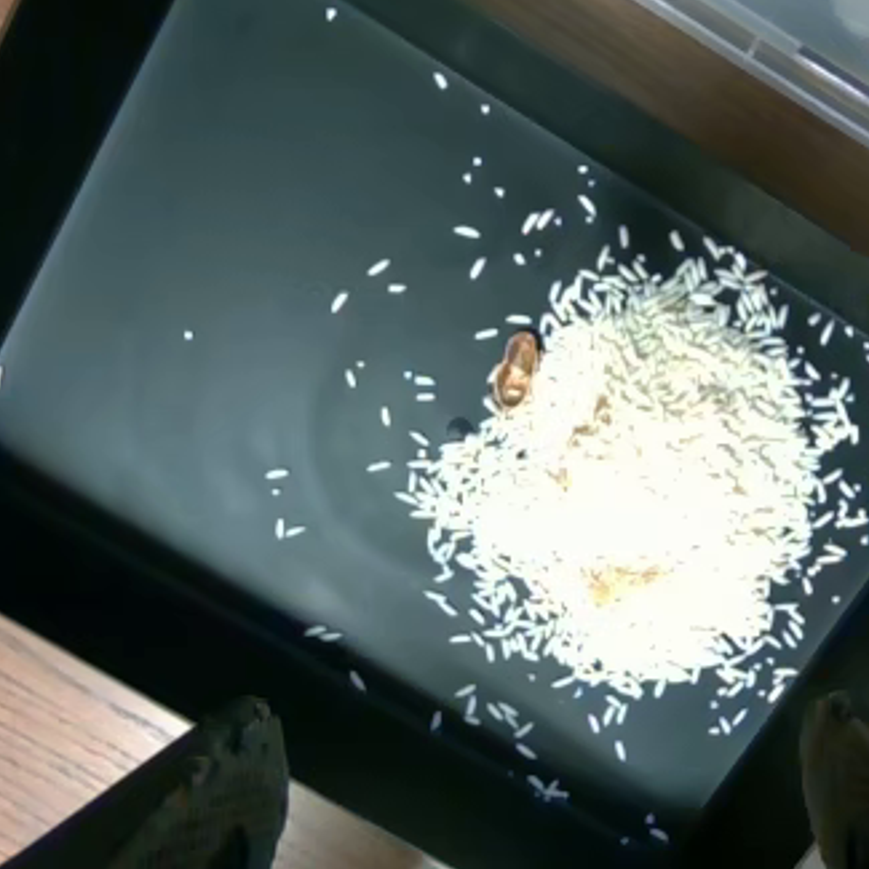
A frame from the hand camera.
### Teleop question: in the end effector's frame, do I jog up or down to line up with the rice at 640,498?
down

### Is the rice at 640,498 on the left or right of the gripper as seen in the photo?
right

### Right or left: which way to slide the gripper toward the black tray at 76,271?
left

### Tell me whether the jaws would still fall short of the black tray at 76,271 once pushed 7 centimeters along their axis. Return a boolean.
true

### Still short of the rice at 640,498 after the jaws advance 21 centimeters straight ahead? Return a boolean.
false

